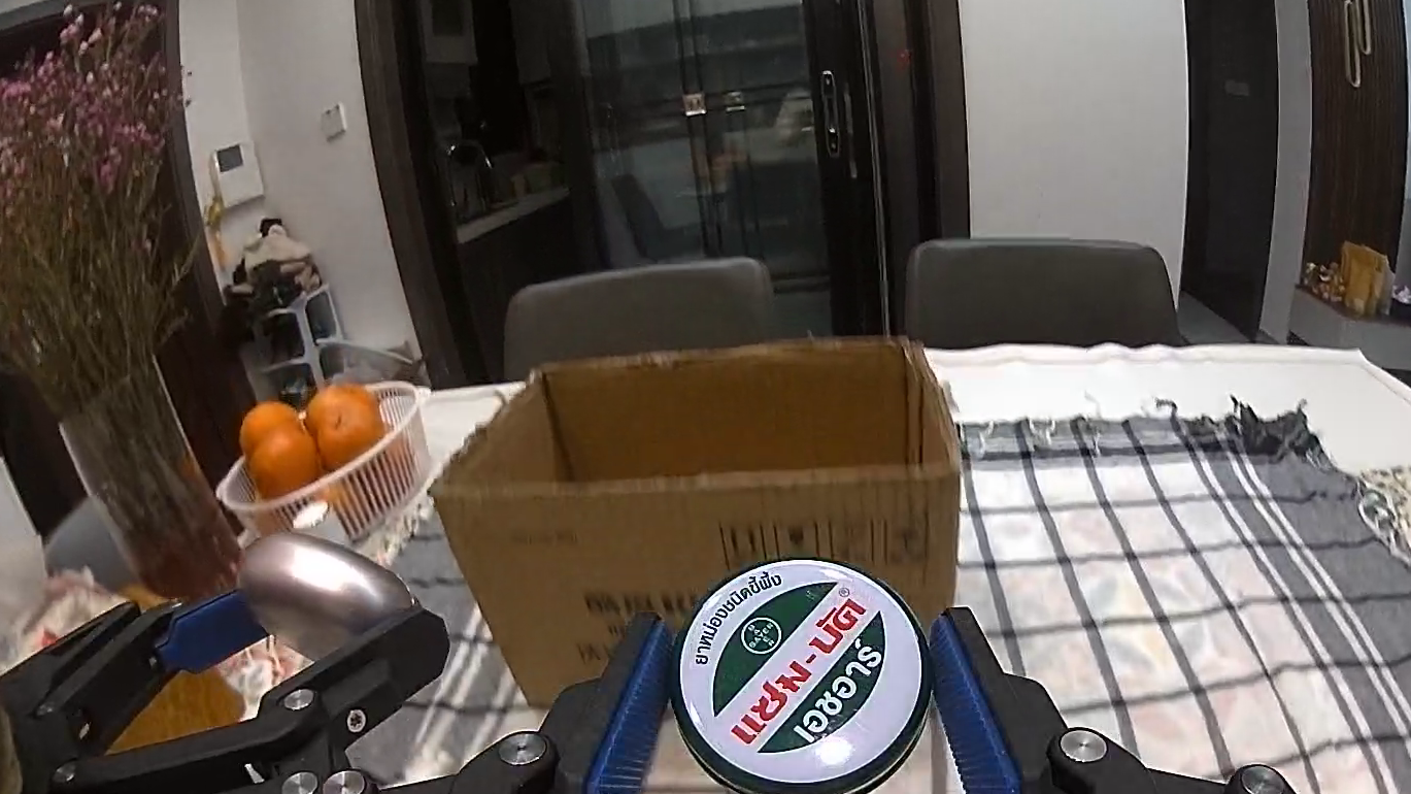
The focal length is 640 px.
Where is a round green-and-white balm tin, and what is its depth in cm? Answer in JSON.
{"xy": [803, 681], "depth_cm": 10.7}
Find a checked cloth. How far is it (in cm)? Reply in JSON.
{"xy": [1199, 592], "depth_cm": 35.3}
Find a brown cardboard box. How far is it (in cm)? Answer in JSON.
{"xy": [661, 462], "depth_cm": 39.8}
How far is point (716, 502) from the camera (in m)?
0.237
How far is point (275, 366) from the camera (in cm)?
144.1
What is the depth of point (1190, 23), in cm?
232.6
